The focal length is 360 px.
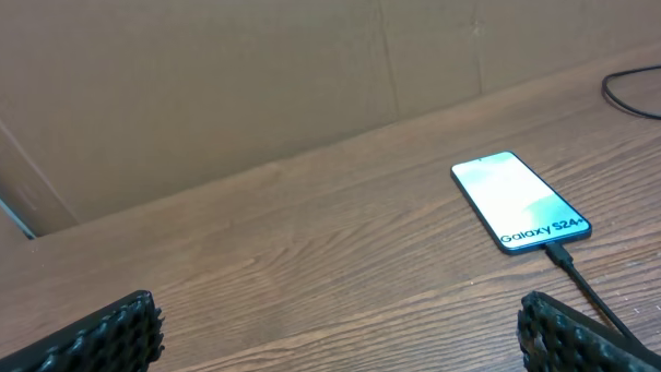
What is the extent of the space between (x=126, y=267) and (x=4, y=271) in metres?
0.28

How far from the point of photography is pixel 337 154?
1.910 ft

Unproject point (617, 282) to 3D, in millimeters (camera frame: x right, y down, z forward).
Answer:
(212, 71, 259)

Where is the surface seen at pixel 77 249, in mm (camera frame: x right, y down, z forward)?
(-405, 101, 560)

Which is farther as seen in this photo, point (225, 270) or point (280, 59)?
point (280, 59)

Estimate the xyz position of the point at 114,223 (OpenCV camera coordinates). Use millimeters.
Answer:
(-371, 64, 604)

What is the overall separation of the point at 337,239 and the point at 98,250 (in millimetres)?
387

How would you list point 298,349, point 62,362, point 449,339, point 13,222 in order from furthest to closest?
point 13,222
point 298,349
point 449,339
point 62,362

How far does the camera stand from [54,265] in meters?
0.54

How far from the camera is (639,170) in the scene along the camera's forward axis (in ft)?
1.15

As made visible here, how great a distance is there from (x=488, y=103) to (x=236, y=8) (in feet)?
1.39

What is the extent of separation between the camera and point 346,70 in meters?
0.58

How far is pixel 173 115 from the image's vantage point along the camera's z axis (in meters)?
0.59

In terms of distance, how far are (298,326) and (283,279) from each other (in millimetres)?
66

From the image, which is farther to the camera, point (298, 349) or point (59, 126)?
point (59, 126)

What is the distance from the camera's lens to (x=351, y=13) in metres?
0.54

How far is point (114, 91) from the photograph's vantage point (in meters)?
0.56

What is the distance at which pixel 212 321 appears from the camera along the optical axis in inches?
13.49

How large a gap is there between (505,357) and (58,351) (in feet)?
0.84

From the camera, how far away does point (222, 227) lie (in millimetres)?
488

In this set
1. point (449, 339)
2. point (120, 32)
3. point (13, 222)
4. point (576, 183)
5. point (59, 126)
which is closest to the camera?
point (449, 339)

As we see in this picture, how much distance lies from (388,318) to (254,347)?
118mm

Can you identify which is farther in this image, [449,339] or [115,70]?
[115,70]
